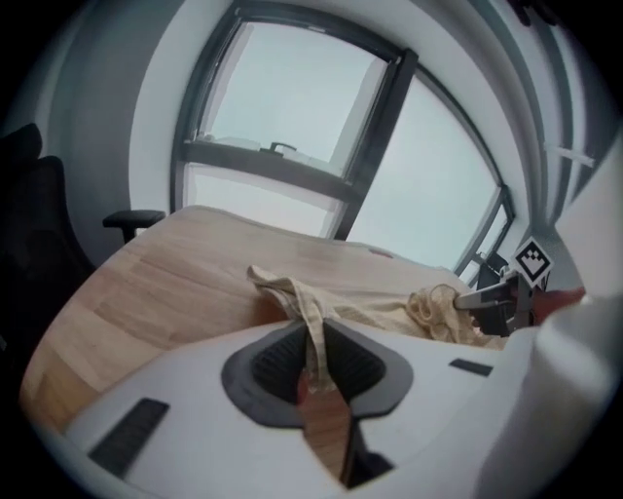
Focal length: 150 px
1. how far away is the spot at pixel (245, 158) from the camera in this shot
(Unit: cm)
roughly 58.4 cm
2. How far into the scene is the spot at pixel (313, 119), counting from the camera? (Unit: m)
roughly 0.580 m
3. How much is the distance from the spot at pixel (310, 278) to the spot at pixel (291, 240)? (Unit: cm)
roughly 14.9 cm
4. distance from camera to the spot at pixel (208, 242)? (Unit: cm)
roughly 27.3 cm
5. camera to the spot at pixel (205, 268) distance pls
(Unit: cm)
roughly 21.4 cm
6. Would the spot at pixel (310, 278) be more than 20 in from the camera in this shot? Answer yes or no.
no
